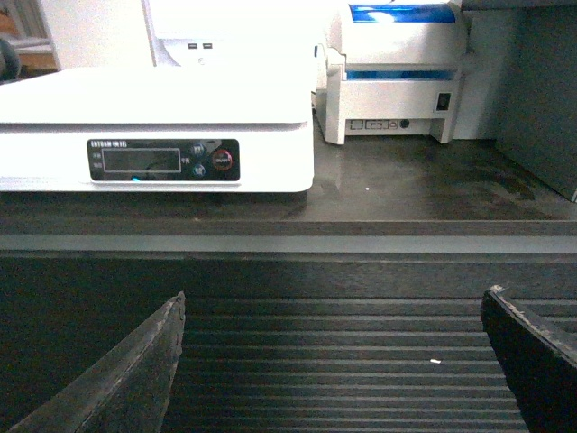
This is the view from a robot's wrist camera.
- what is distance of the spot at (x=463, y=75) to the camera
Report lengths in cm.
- The spot at (x=463, y=75) appears at a camera distance of 45.4 centimetres.
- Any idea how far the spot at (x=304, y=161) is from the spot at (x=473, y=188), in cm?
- As the crow flies, the spot at (x=304, y=161) to the spot at (x=473, y=188) is 18.8 centimetres.
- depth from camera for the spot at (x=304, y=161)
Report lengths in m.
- Looking through the camera, the spot at (x=304, y=161) is about 0.324 metres away.
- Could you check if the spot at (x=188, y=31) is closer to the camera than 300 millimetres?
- No
